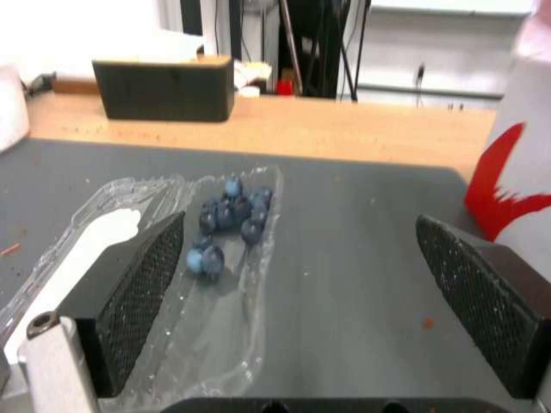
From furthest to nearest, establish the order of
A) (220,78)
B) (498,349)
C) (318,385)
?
(220,78) → (318,385) → (498,349)

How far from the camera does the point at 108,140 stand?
1.495ft

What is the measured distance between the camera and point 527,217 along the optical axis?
0.740ft

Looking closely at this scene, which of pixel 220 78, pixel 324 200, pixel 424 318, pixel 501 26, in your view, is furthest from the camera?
pixel 501 26

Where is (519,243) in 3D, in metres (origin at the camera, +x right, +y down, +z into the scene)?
(0.208, 0.022, 0.237)

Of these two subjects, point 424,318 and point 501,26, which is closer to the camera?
point 424,318

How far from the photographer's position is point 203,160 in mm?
411

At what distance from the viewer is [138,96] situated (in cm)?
50.0

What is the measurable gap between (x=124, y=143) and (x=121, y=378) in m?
0.44

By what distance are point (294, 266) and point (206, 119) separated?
33.5 cm

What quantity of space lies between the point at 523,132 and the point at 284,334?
0.797ft

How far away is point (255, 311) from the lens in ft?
0.75

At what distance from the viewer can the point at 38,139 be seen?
447 mm

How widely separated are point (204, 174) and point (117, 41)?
448 mm

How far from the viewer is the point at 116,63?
0.48 m

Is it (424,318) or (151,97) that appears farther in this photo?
(151,97)

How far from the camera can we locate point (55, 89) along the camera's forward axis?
2.059 feet

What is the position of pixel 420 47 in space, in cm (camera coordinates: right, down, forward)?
(122.4, -103.7, 234.8)

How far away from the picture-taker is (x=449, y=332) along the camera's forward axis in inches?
8.67

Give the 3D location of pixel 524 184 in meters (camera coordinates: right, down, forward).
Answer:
(0.208, -0.016, 0.231)

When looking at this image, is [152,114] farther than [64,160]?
Yes

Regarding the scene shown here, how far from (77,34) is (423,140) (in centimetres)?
77.2

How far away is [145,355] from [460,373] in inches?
8.92
